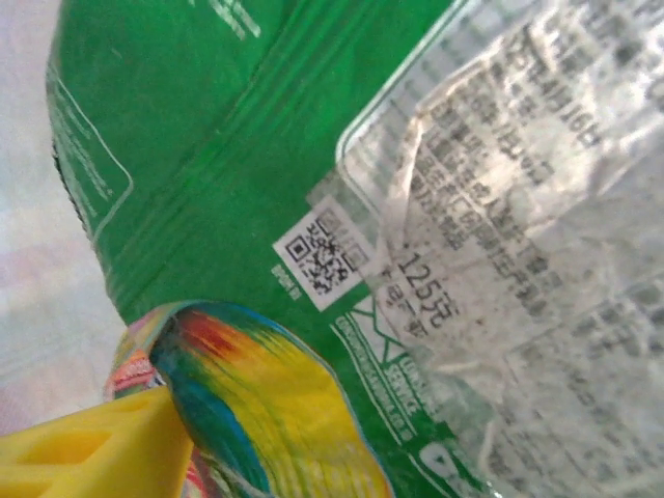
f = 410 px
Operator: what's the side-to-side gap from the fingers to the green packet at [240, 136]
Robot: Left: 0.014 m.
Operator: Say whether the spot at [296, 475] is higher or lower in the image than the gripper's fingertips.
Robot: Lower.
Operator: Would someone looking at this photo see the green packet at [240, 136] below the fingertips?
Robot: No.
